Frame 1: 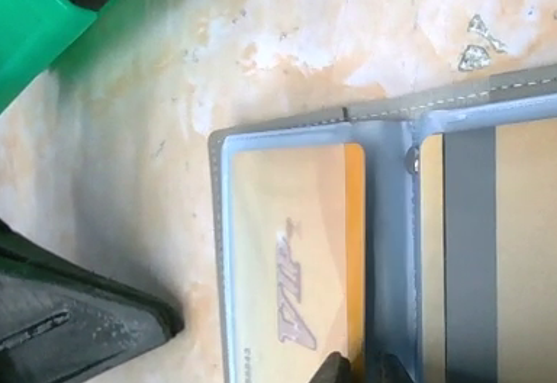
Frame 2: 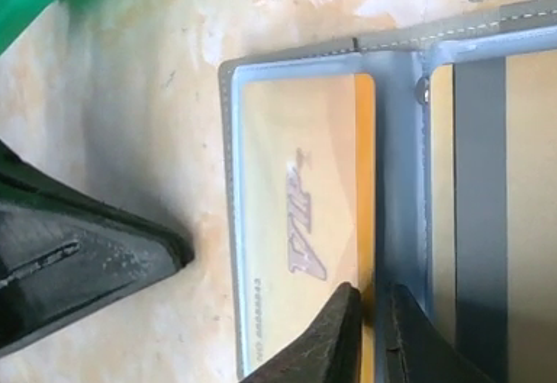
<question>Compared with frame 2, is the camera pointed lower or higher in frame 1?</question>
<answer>higher</answer>
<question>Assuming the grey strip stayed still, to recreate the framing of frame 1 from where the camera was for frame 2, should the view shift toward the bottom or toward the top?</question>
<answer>toward the top</answer>
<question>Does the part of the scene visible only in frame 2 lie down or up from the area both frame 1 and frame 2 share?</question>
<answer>down</answer>
